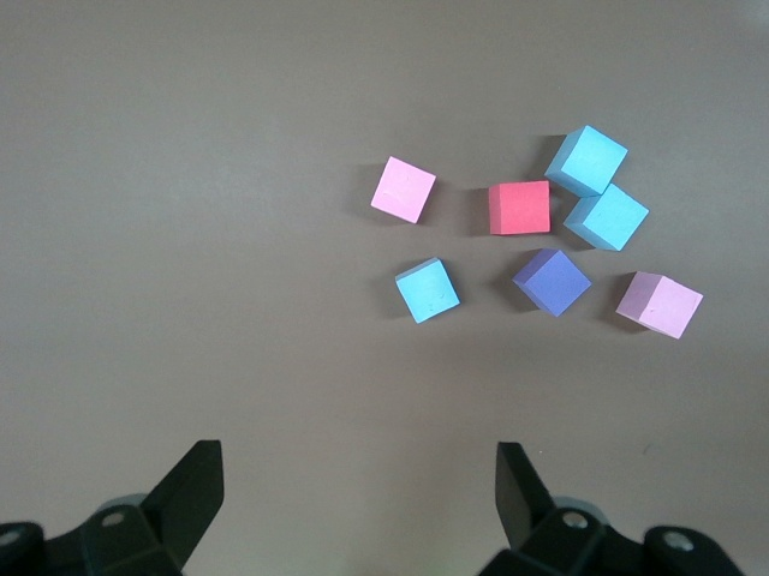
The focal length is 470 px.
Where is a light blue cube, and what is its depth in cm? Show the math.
Location: (607, 219)
Edge pixels: (583, 199), (631, 235)
Span in the image = √((631 − 583)² + (235 − 199)²) = 60 px
Real span ≈ 7.4 cm
Distance from the camera = focal length × real span / span in the image = 470 × 7.4 / 60 = 58.0 cm
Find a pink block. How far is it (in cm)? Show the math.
Location: (404, 186)
Edge pixels: (392, 214), (413, 166)
Span in the image = √((413 − 392)² + (214 − 166)²) = 52 px
Real span ≈ 6.1 cm
Distance from the camera = focal length × real span / span in the image = 470 × 6.1 / 52 = 55.1 cm
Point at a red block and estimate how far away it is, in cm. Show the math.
Location: (519, 204)
Edge pixels: (518, 182), (521, 233)
Span in the image = √((521 − 518)² + (233 − 182)²) = 51 px
Real span ≈ 6.2 cm
Distance from the camera = focal length × real span / span in the image = 470 × 6.2 / 51 = 57.1 cm
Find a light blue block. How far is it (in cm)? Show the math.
Location: (589, 159)
Edge pixels: (569, 191), (602, 135)
Span in the image = √((602 − 569)² + (191 − 135)²) = 65 px
Real span ≈ 7.5 cm
Distance from the camera = focal length × real span / span in the image = 470 × 7.5 / 65 = 54.2 cm
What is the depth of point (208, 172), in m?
0.613
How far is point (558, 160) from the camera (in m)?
0.590
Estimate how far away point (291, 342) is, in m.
0.645
